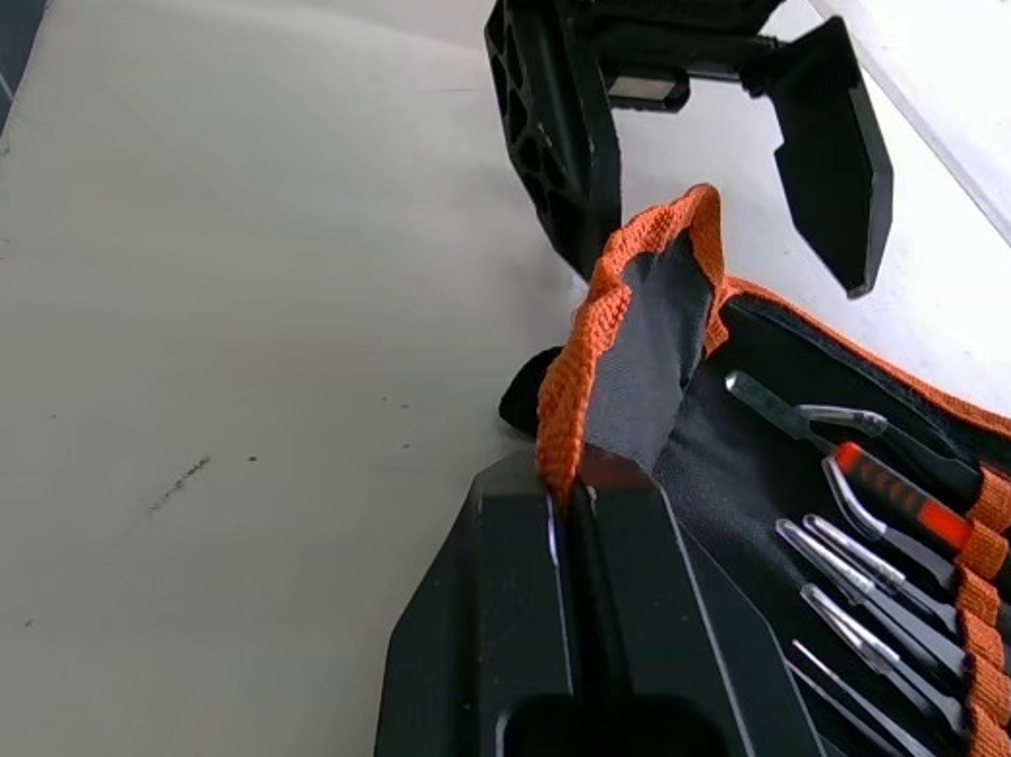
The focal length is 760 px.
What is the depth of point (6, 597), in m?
0.113
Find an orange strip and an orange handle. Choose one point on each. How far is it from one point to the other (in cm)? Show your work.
Orange strip: pixel (998, 502), depth ~ 18.1 cm
Orange handle: pixel (893, 492), depth ~ 17.6 cm
Gap in the image plane ~ 2.9 cm
Depth gap = 18.1 - 17.6 = 0.5 cm
Total distance = sqrt(gap in the image plane**2 + depth gap**2) = sqrt(2.9**2 + 0.5**2) = 2.9 cm
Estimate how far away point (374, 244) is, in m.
0.188
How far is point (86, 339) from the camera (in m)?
0.146
